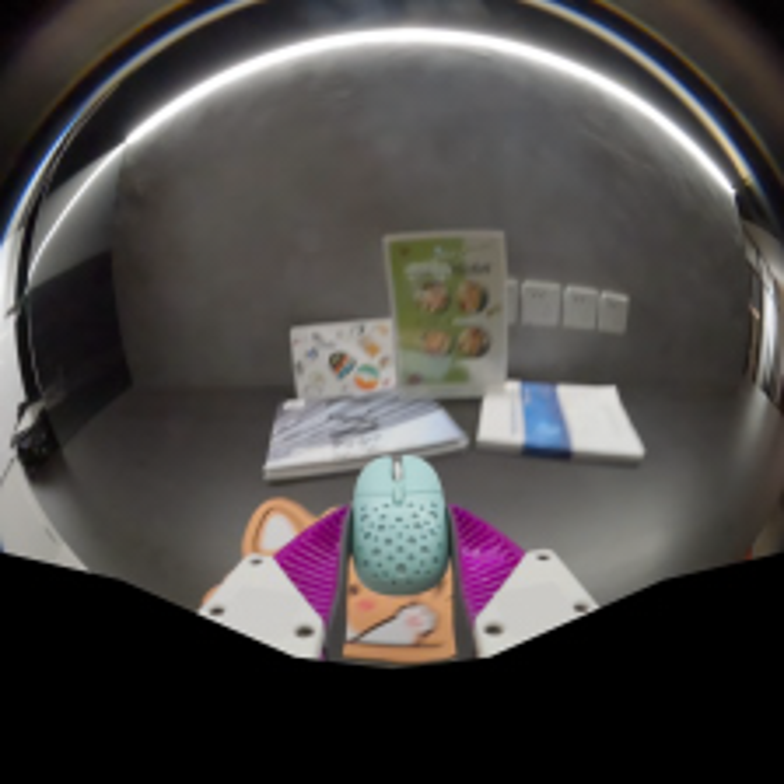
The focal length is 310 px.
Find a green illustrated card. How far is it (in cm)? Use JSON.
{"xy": [446, 309], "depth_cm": 53.2}
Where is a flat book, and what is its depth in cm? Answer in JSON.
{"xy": [358, 435], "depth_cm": 48.7}
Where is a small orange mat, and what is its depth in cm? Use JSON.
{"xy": [393, 628], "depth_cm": 21.0}
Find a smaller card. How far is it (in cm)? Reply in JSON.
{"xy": [341, 351], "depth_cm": 62.1}
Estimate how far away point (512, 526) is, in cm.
31.5
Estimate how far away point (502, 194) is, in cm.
49.1
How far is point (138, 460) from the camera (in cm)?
42.7
